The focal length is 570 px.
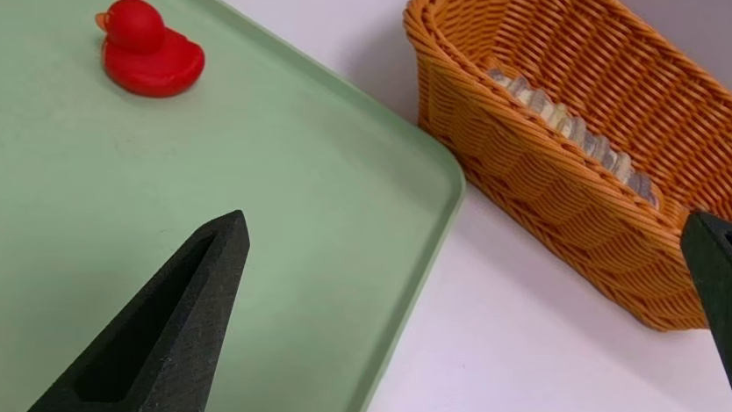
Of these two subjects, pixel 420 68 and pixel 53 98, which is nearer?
pixel 53 98

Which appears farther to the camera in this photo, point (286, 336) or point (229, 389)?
point (286, 336)

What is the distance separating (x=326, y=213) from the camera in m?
0.32

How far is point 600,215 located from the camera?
312 mm

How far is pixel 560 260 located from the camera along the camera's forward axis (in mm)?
367

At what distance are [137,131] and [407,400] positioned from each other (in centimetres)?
19.6

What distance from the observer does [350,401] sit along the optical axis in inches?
10.31

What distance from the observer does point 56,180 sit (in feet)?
0.91

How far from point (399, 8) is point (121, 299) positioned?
1.048 ft

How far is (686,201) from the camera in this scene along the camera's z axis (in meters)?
0.43

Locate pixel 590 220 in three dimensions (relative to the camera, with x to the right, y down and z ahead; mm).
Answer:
(131, 8, 323)

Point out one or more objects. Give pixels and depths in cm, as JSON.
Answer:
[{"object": "orange basket", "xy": [549, 197], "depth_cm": 33.3}]

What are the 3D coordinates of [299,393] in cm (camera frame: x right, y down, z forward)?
(-3.0, 8.6, 25.7)

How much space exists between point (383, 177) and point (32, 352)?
0.657 feet

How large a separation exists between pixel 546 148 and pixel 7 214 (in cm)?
25.4

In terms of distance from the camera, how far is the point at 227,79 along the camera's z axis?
0.35m

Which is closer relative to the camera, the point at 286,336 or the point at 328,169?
the point at 286,336

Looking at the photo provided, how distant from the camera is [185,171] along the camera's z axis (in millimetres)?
305
